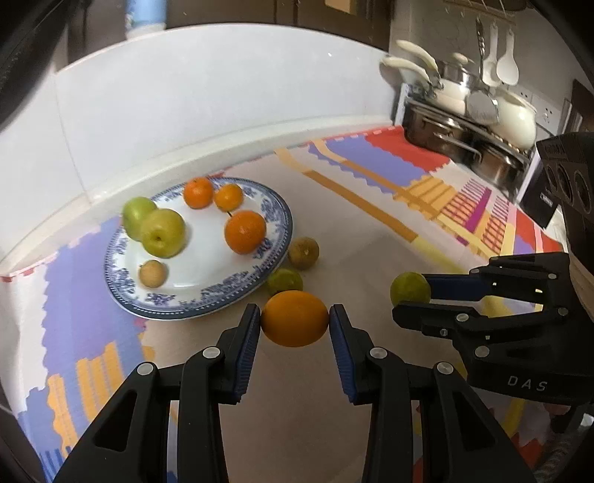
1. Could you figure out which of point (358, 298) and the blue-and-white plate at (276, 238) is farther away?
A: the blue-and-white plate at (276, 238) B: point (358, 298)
A
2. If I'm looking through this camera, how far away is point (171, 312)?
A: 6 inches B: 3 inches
A
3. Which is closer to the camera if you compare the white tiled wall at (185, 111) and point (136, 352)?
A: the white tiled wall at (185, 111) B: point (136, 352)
B
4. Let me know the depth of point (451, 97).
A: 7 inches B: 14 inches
B
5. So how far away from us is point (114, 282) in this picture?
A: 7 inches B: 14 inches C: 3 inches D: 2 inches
A
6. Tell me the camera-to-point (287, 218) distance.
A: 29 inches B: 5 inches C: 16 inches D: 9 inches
D
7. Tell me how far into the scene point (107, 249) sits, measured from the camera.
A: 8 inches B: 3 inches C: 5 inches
A
